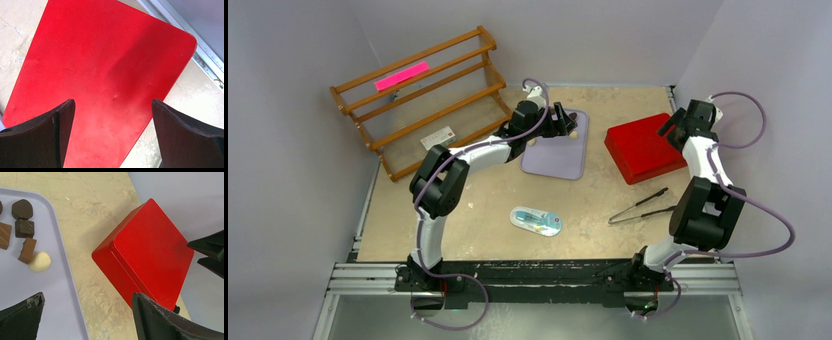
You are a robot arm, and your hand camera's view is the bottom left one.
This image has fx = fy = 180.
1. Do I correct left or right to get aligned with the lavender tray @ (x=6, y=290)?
Pretty sure it's left.
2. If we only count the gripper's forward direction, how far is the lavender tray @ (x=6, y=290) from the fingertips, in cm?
The lavender tray @ (x=6, y=290) is 5.7cm ahead.
